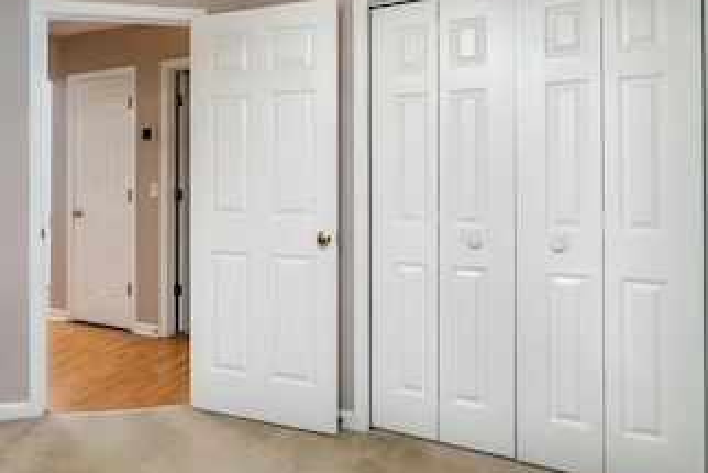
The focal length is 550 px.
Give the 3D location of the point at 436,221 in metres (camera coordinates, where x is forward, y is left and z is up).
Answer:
(2.58, -0.32, 0.08)

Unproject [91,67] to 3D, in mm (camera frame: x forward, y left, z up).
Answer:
(4006, 2108, 1362)

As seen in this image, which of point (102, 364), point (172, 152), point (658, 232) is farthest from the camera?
point (172, 152)

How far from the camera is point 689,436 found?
238 centimetres

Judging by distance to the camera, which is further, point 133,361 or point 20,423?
point 133,361

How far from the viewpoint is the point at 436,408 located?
8.70 ft

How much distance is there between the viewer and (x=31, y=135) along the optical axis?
2.38 metres

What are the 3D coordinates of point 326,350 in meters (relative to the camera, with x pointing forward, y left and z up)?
(2.63, 0.16, -0.51)

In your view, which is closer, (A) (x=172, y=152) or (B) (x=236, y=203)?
(B) (x=236, y=203)

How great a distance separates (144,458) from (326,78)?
5.99 ft

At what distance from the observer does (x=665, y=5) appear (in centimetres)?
227

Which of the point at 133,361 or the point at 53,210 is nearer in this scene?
the point at 133,361

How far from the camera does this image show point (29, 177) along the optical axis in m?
2.40

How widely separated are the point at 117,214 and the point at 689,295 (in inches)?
138

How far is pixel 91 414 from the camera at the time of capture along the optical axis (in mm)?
2613

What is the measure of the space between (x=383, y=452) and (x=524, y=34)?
1827 mm

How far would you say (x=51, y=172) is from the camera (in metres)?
4.26

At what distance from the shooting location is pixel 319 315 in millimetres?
2623

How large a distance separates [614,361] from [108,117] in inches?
141

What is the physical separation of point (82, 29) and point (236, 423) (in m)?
3.18

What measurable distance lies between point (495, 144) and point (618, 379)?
100cm

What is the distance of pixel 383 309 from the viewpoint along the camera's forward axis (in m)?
2.69

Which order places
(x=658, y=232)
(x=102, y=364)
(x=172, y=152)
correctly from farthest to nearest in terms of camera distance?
(x=172, y=152) > (x=102, y=364) > (x=658, y=232)
